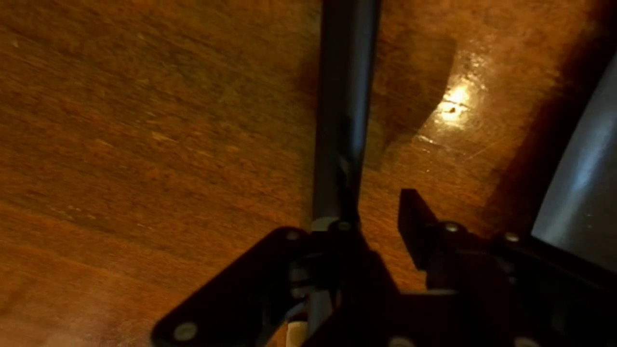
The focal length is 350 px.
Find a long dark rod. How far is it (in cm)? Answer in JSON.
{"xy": [350, 16], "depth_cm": 12.9}
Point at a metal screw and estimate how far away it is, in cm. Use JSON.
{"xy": [185, 331], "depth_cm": 8.0}
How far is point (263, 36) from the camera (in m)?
0.170
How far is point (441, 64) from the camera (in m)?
0.170
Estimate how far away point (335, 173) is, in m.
0.159
